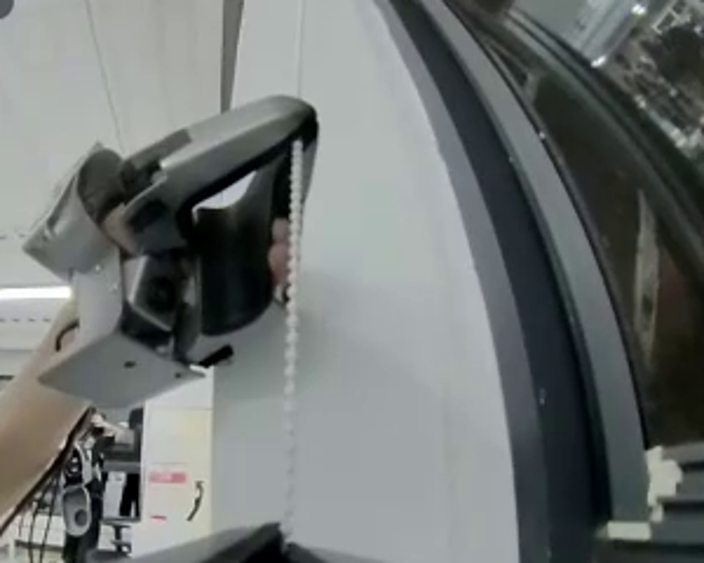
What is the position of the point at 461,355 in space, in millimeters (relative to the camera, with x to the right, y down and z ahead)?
(86, 55, 271)

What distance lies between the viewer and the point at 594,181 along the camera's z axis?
0.936 feet

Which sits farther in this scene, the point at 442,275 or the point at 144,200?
the point at 442,275

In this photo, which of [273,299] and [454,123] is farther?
[454,123]

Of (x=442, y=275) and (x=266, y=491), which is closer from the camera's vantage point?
(x=266, y=491)

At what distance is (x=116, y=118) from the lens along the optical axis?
1.561 m

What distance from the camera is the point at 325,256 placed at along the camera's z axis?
0.281 meters

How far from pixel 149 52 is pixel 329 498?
6.041 ft

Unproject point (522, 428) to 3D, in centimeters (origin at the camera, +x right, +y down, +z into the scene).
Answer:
(13.0, 10.3, 24.3)

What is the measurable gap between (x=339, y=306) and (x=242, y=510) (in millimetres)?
155

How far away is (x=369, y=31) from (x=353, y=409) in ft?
1.789

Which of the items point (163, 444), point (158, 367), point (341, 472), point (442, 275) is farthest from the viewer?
point (163, 444)

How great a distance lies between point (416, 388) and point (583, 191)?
22.2cm

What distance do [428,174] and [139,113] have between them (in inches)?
71.62

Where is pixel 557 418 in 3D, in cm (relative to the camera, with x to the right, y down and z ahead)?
(15.6, 9.4, 24.0)

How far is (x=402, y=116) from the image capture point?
40.7 centimetres

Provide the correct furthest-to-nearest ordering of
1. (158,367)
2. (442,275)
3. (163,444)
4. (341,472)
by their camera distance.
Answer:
(163,444) > (442,275) > (341,472) > (158,367)

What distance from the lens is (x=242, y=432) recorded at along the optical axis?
0.633 feet

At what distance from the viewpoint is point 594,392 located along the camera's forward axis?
0.248m

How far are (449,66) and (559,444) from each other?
1.461 feet

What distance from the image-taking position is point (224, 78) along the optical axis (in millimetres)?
1367

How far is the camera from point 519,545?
213 mm

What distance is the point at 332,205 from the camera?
0.309 metres
